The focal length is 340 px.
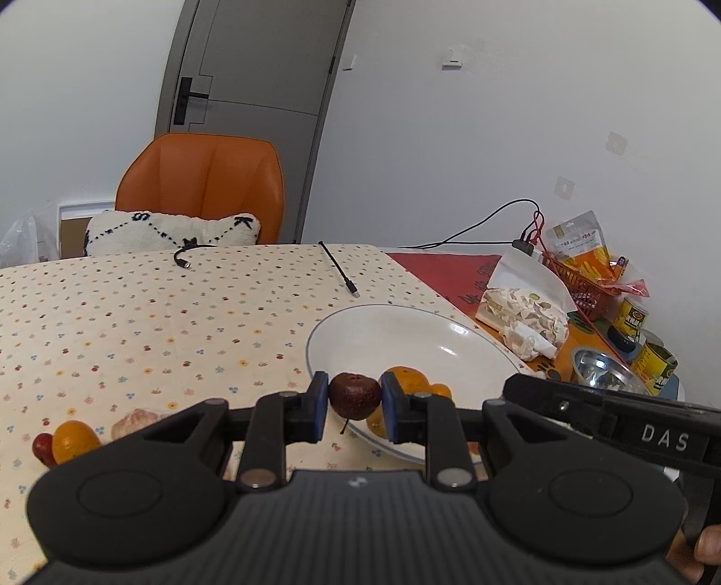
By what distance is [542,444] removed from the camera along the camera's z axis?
2.55 inches

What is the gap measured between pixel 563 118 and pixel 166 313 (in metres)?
1.002

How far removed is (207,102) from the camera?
4.176 feet

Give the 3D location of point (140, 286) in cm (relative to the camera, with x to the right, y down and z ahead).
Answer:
(-26.6, -1.8, 35.0)

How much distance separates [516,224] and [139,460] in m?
1.014

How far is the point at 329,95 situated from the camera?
158.3 centimetres

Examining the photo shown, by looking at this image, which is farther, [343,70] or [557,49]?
[343,70]

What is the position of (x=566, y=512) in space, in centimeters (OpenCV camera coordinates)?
(3.8, 3.8, 4.3)

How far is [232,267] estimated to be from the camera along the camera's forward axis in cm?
45.1

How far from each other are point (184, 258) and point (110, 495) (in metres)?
0.459

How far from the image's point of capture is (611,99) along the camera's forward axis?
559 millimetres

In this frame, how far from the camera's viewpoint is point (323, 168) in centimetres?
169.2

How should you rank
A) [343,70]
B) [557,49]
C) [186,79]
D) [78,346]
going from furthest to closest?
[343,70] > [186,79] > [557,49] > [78,346]

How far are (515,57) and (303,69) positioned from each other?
1.122 meters

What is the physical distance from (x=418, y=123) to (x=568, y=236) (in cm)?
73.3

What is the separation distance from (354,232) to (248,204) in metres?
0.752

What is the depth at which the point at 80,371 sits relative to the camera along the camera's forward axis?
21.2 centimetres

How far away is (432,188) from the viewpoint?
1132 mm

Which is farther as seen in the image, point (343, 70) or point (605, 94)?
point (343, 70)

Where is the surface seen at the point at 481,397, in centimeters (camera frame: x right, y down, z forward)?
(12.1, 9.5, 30.3)

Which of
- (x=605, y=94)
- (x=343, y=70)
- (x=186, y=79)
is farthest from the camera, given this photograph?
(x=343, y=70)

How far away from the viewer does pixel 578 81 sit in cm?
62.0

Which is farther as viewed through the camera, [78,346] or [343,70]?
[343,70]
